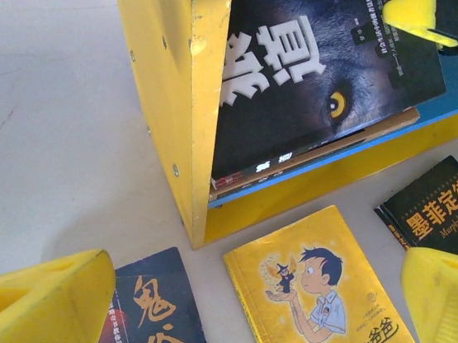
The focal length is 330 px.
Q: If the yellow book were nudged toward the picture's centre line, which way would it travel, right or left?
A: left
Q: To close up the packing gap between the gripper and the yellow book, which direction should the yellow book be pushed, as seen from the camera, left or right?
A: left
